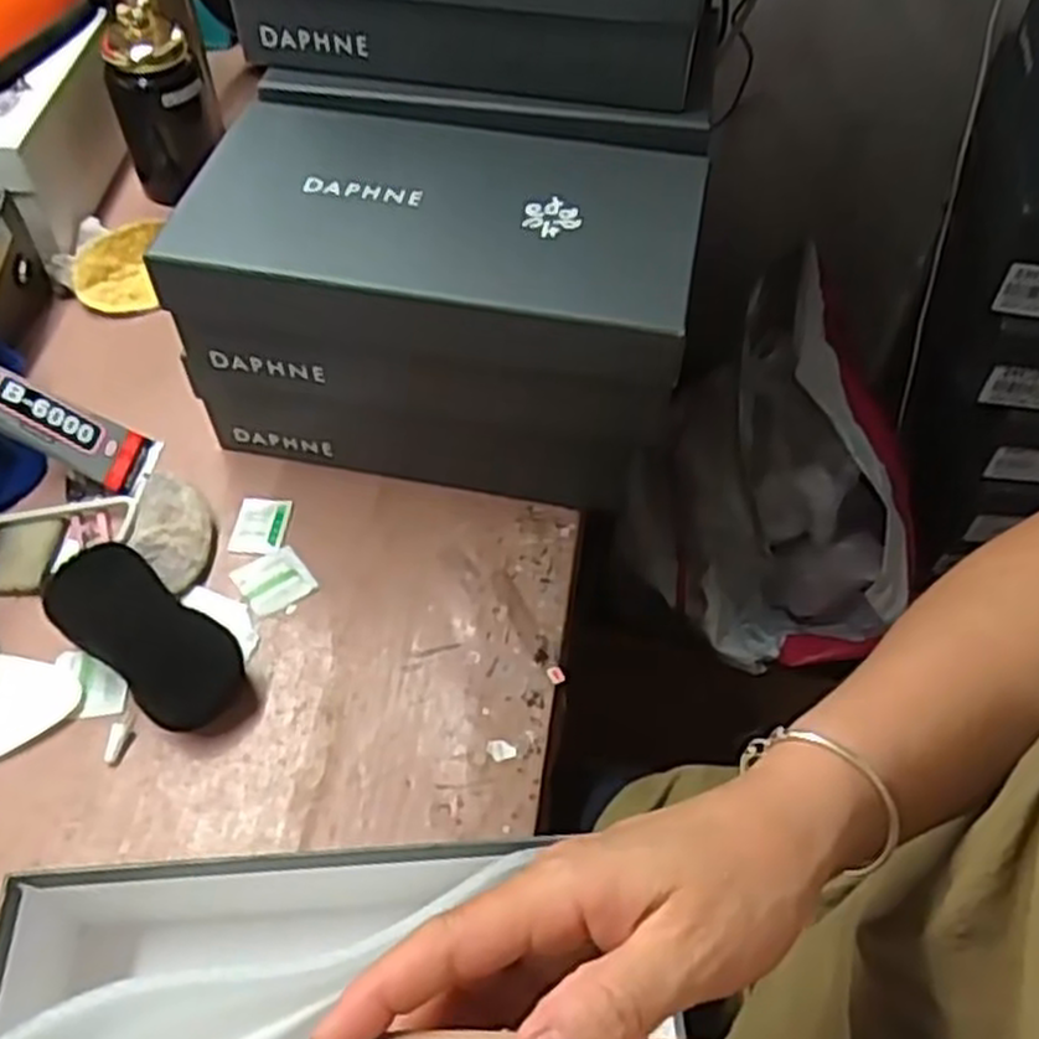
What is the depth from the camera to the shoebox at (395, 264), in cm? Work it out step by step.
Edge pixels: (152, 246), (688, 314)
Physical size across the view ≈ 34.0 cm
Size in pixels = √((688 - 152)² + (314 - 246)²) = 540 px
Focal length ≈ 960 px
Depth = focal length · physical size / size in pixels = 960 · 34.0 / 540 = 60.4 cm
